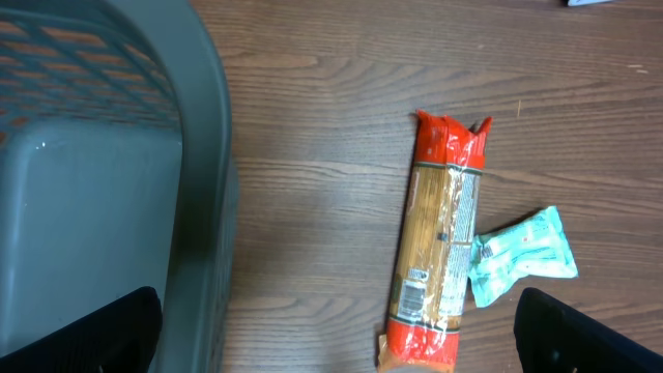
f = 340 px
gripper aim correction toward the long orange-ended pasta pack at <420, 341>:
Right 9.9 cm / down 25.0 cm
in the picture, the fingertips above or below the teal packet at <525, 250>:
Below
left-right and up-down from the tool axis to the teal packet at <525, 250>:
Right 22.4 cm / down 16.4 cm
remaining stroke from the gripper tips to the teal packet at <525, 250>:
24.6 cm
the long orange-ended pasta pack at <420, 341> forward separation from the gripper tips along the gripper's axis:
19.2 cm
